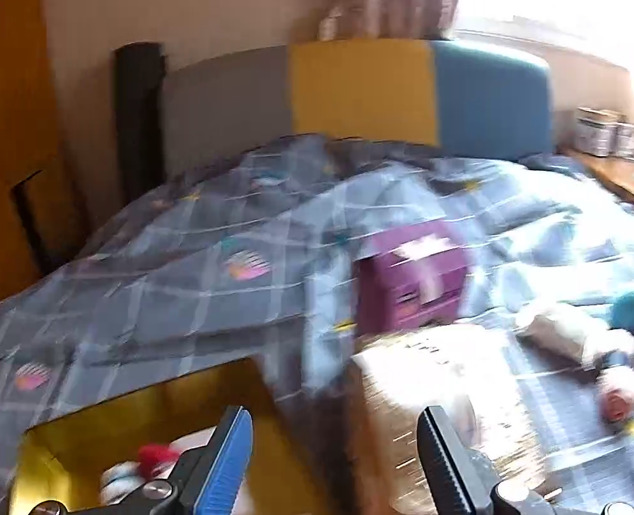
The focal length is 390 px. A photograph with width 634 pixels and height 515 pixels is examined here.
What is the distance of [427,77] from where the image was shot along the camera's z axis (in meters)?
0.95

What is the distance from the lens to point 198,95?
1002mm

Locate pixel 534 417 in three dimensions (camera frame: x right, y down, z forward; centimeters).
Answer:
(21.9, 15.5, 32.5)

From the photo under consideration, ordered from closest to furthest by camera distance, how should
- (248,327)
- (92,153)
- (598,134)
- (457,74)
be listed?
(248,327), (457,74), (598,134), (92,153)

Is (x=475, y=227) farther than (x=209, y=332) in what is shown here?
Yes

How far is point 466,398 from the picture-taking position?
23.2 cm

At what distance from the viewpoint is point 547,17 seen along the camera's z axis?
3.588 feet

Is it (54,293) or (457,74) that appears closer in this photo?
(54,293)

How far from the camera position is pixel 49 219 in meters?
1.09

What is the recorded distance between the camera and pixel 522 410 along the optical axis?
0.725ft

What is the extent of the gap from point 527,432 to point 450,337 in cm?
10.2

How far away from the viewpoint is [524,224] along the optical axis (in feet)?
2.15

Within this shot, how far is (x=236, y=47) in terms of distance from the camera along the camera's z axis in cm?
113.7

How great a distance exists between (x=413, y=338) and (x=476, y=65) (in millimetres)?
956

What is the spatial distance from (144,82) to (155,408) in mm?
1048

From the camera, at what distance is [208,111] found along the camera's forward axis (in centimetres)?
100.8

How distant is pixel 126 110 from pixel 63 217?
449 mm

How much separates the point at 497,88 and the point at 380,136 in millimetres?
374

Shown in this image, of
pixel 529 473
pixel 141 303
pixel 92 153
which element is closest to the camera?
pixel 529 473

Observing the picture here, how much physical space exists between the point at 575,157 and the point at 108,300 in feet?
4.55

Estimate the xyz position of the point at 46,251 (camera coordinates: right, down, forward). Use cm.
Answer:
(-88.1, -5.0, 106.1)

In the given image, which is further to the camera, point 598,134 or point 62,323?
point 598,134

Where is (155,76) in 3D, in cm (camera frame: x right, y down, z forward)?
(-50.1, -57.8, 105.7)
